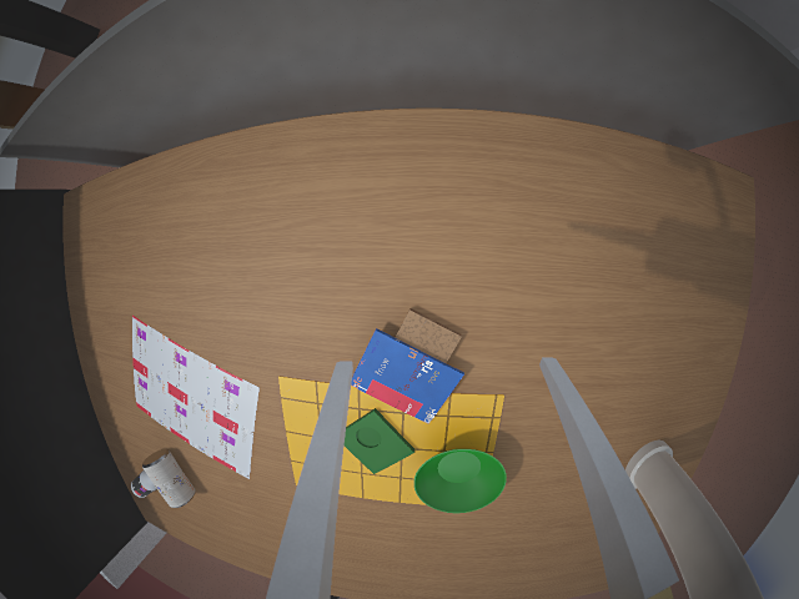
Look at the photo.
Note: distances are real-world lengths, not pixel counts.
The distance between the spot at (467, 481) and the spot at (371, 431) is 16.0 centimetres.
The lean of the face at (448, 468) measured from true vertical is 90°.
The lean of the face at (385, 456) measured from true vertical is 90°.
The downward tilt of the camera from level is 77°.
